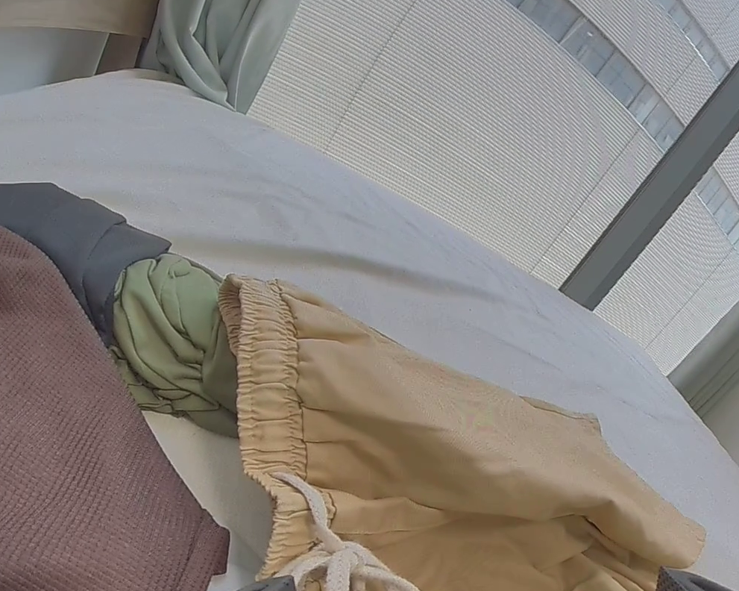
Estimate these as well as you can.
Operator: How far does the camera sit from the surface at column 604, row 356?
Robot: 82.3 centimeters.
Operator: The surface at column 447, row 140 — depth?
Robot: 117.6 centimeters.
Operator: How far back from the surface at column 319, row 450 is the surface at column 491, row 206 along the optical axis?
Robot: 110.5 centimeters.
Operator: I want to know how far the surface at column 452, row 452 is from the camera.
Robot: 17.1 centimeters.
Operator: So which is further, the surface at column 687, row 126 or the surface at column 218, row 74?
Robot: The surface at column 687, row 126.
Operator: Tell me the distance between the surface at column 452, row 452 and the surface at column 604, row 356.
Robot: 84.3 centimeters.
